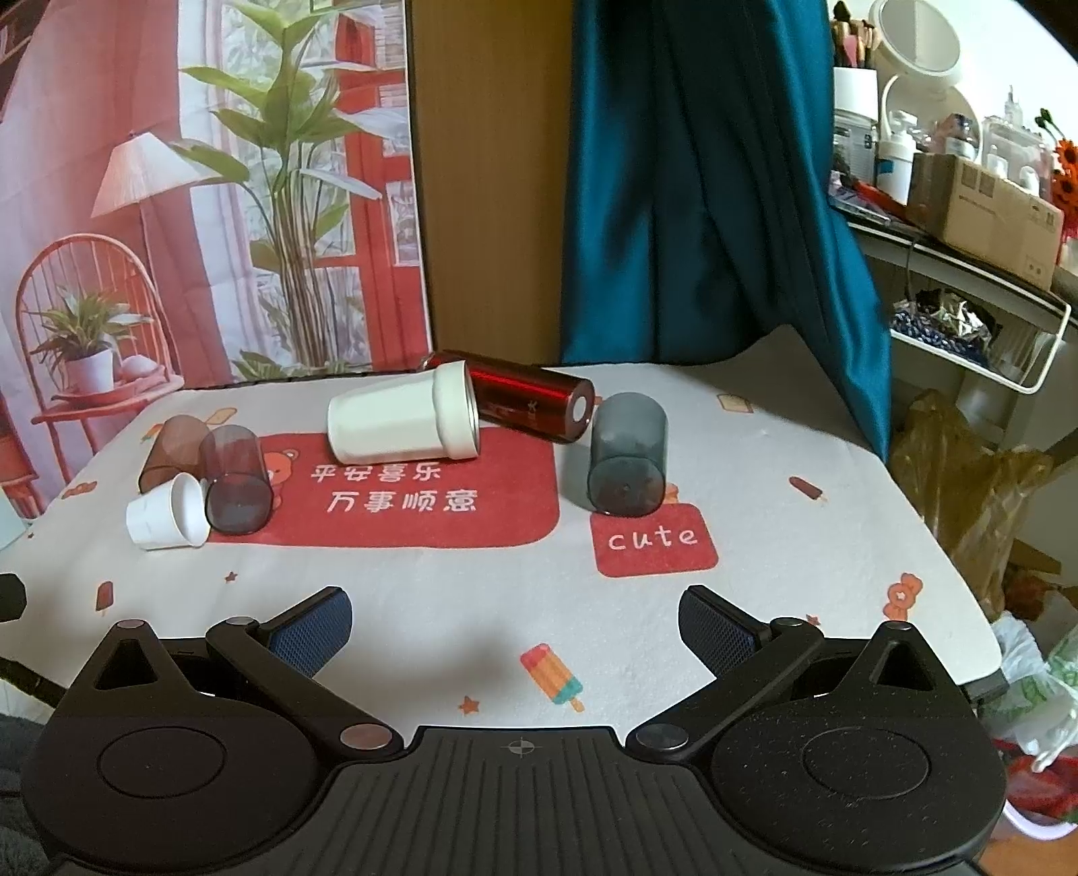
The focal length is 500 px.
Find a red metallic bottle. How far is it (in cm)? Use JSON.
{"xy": [533, 399], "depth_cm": 47.8}
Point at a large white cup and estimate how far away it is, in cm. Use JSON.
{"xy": [405, 422], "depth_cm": 43.2}
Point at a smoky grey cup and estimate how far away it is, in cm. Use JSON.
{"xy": [236, 480], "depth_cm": 37.1}
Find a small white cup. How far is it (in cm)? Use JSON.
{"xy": [168, 516], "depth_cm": 34.5}
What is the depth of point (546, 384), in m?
0.478
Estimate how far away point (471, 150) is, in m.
0.609
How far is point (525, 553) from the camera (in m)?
0.374
